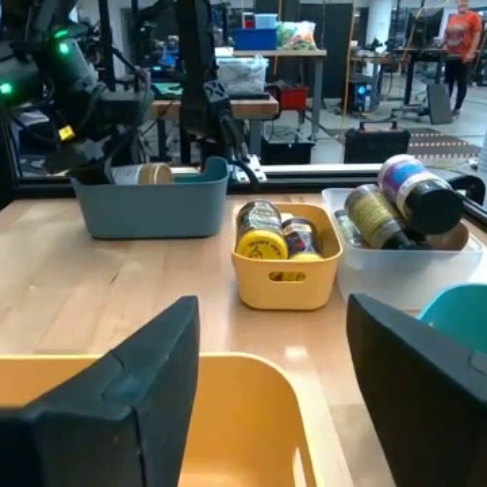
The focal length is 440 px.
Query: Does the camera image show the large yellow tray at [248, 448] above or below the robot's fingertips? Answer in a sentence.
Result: The large yellow tray at [248, 448] appears below the robot's fingertips in the camera image.
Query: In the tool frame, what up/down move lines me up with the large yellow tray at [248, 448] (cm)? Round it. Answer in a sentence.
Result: The TCP, moving up or down in gripper coordinates to center on the large yellow tray at [248, 448], needs to go 15 cm down.
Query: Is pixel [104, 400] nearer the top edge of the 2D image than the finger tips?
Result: No.
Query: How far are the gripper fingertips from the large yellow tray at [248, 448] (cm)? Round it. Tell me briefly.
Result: Around 19 cm to the large yellow tray at [248, 448].
